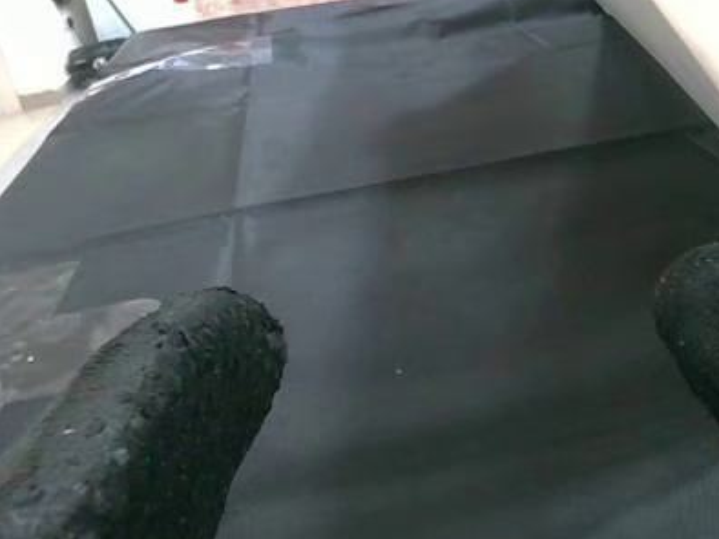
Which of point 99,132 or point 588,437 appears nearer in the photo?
point 588,437

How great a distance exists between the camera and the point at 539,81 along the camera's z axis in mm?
466

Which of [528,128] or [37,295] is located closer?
[37,295]

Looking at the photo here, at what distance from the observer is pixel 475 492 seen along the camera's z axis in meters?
0.183

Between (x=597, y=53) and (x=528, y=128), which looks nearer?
(x=528, y=128)

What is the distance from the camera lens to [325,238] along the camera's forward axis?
320 mm

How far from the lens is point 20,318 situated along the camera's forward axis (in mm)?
300

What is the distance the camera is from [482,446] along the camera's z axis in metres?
0.195

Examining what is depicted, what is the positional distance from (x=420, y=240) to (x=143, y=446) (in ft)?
0.788

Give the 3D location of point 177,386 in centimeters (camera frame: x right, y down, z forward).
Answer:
(-1.8, 1.2, 7.7)

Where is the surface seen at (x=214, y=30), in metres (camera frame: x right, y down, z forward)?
(-0.143, -0.238, 0.747)

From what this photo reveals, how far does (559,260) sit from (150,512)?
8.79 inches

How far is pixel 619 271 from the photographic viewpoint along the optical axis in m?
0.258

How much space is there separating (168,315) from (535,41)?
523 mm

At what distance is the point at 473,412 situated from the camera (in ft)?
0.682

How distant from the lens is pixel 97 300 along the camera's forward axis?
303mm

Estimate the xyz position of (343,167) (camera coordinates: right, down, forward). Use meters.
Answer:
(-0.007, -0.053, 0.386)

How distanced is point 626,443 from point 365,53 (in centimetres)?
46.3

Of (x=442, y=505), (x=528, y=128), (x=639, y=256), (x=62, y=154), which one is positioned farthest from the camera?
(x=62, y=154)

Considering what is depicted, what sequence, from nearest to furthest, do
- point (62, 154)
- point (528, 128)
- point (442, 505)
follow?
1. point (442, 505)
2. point (528, 128)
3. point (62, 154)

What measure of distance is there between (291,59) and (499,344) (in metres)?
0.430

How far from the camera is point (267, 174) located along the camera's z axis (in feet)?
1.293

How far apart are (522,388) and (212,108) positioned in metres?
0.365
